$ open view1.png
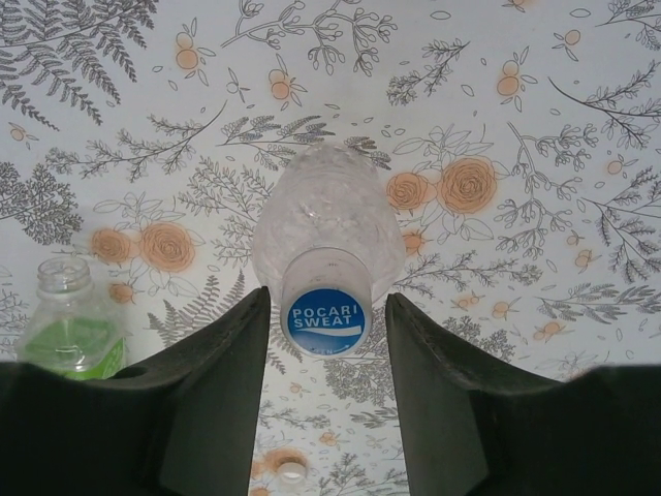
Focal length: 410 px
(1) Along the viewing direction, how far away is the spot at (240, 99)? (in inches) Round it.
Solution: 10 inches
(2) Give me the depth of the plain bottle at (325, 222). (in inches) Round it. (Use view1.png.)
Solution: 6 inches
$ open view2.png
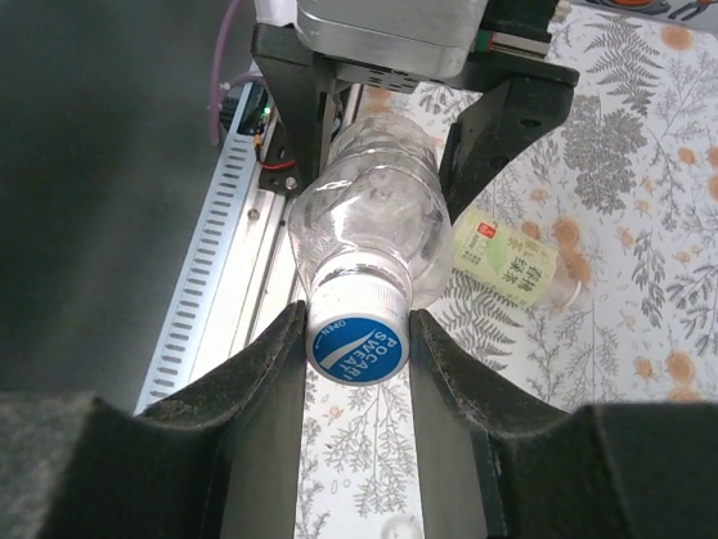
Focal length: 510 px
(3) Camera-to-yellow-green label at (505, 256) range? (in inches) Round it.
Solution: 18 inches
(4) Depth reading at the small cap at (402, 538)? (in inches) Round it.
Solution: 17 inches
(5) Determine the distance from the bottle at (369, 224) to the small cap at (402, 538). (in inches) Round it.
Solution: 15 inches
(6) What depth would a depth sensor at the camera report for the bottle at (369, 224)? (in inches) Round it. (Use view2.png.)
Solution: 7 inches
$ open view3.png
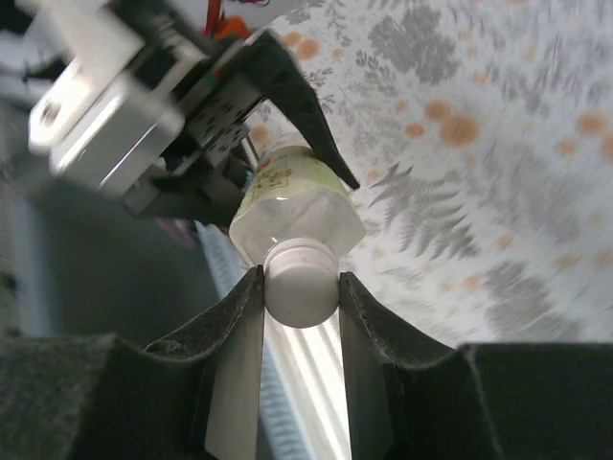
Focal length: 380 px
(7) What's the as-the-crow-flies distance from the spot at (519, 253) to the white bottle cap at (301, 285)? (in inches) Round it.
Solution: 15 inches
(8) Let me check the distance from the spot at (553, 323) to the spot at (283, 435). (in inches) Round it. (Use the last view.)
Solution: 16 inches
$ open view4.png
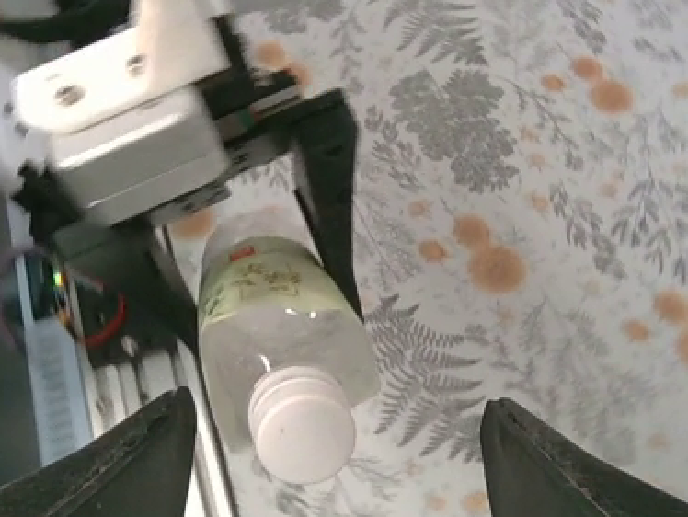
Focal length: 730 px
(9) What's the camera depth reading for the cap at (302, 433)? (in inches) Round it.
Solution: 8 inches
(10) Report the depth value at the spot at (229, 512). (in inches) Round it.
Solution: 20 inches
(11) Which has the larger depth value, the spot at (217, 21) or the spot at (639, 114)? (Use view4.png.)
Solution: the spot at (639, 114)
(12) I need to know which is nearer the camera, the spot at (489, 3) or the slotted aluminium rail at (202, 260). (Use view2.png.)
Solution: the spot at (489, 3)
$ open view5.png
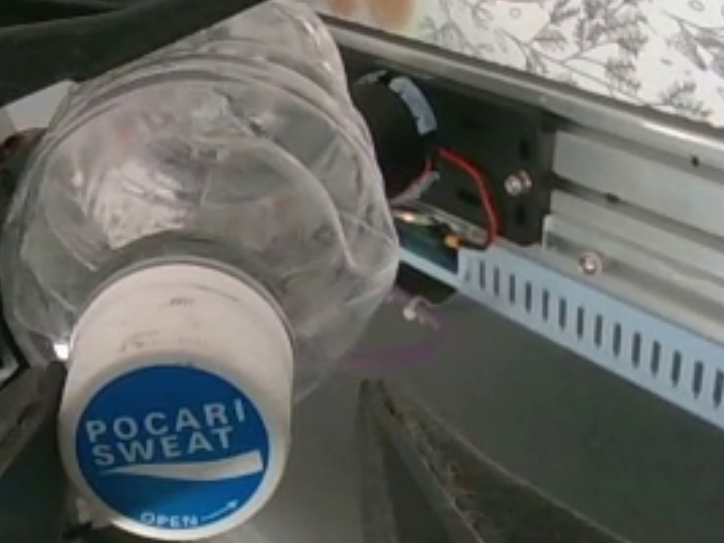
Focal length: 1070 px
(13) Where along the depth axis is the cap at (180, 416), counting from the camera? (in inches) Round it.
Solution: 5 inches
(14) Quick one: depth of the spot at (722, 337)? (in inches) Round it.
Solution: 19 inches
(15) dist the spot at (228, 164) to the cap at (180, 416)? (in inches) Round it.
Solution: 2 inches
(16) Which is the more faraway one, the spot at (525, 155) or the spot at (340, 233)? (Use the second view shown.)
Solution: the spot at (525, 155)
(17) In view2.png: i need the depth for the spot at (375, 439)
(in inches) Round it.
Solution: 18 inches
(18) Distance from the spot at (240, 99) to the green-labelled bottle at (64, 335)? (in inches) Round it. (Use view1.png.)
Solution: 8 inches
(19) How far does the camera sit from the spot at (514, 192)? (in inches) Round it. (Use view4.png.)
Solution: 25 inches
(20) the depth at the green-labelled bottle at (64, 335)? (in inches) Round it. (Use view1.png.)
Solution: 11 inches
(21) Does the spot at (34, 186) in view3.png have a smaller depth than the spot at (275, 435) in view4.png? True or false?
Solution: false
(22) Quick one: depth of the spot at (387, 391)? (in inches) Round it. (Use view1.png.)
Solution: 14 inches
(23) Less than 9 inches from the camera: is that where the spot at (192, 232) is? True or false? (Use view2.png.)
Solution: false
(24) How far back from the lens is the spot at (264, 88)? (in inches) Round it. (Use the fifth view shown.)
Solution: 7 inches
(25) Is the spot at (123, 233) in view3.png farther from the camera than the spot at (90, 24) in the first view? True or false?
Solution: true
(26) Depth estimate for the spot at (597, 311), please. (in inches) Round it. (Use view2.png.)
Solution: 20 inches
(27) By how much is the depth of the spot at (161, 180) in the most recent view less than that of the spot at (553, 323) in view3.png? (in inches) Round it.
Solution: 9 inches
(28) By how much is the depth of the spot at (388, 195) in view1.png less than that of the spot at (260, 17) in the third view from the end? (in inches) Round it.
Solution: 17 inches
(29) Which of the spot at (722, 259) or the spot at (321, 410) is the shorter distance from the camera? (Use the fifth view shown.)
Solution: the spot at (722, 259)
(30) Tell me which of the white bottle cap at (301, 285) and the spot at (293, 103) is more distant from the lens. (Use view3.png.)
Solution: the spot at (293, 103)
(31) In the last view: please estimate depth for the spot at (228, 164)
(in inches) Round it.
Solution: 6 inches
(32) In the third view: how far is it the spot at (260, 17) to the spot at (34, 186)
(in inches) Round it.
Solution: 22 inches
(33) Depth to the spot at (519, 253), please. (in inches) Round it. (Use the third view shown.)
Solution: 17 inches
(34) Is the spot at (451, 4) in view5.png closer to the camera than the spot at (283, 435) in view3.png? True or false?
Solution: false
